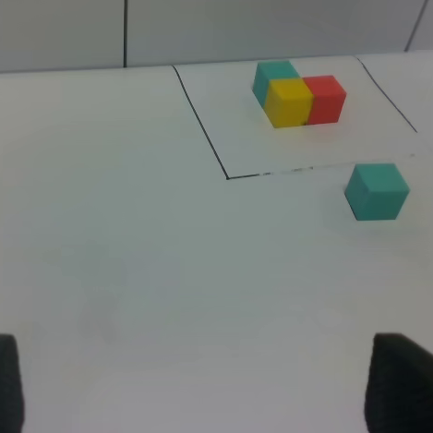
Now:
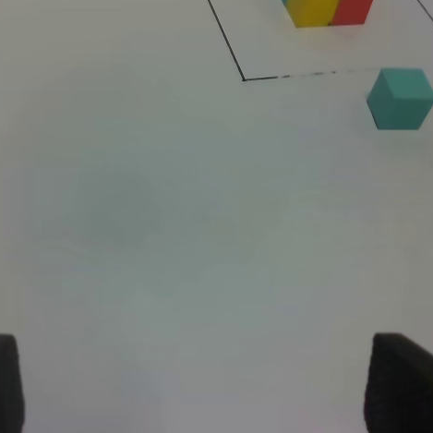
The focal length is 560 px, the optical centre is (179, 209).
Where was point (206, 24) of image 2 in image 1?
[191, 128]
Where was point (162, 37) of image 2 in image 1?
[150, 142]
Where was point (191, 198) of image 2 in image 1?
[182, 294]
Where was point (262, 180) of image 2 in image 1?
[250, 274]
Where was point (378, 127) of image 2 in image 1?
[356, 218]
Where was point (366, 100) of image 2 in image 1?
[344, 192]
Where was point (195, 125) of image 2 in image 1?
[183, 223]
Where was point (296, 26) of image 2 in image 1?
[274, 126]
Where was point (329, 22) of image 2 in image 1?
[304, 122]
